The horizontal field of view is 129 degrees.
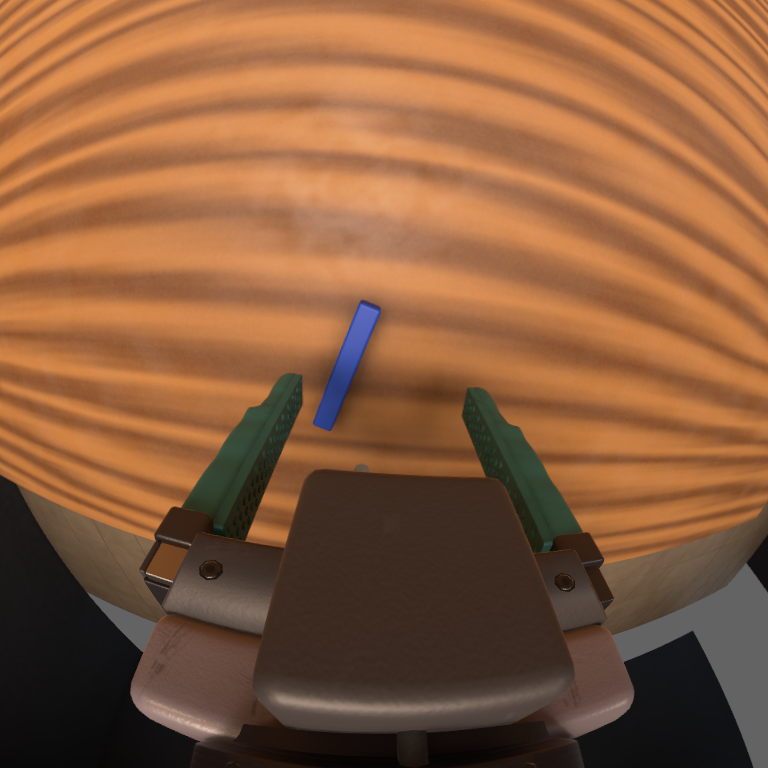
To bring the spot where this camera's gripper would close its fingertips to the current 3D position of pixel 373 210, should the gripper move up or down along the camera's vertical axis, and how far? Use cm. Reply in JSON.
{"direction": "up", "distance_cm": 10.9}

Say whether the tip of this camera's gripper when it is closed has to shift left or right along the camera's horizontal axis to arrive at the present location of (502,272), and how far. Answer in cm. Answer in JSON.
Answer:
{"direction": "right", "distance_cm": 7.5}

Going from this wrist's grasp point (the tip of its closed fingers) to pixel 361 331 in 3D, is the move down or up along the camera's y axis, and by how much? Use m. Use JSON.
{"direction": "up", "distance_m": 0.037}

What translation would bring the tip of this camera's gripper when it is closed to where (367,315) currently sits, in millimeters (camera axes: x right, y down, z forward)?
(-10, -46, 29)

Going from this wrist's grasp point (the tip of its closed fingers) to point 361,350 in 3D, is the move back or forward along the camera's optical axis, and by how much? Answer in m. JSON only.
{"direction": "forward", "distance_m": 0.037}

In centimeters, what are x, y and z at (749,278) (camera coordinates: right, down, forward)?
(35.9, -10.4, 18.4)

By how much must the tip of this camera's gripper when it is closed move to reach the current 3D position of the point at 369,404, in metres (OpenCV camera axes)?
(-0.010, 0.008, 0.068)

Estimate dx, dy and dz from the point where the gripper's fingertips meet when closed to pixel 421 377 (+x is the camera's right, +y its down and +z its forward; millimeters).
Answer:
(25, -10, 59)

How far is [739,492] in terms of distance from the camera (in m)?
0.30

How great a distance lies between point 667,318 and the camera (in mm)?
206

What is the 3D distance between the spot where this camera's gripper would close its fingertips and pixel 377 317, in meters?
0.05

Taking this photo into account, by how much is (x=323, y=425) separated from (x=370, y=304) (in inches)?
3.41

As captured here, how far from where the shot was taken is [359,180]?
17.7 centimetres

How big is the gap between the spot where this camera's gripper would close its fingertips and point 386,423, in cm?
7.7

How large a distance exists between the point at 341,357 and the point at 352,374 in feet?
0.04

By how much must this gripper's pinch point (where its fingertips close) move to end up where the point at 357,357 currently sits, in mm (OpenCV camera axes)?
(-16, -22, 39)

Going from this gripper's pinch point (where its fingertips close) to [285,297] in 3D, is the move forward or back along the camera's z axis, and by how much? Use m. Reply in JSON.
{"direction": "forward", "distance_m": 0.038}

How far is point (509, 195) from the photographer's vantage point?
17.9 cm

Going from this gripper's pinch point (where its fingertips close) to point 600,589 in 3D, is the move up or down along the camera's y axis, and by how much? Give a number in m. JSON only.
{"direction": "down", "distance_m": 0.043}

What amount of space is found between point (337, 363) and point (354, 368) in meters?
0.01
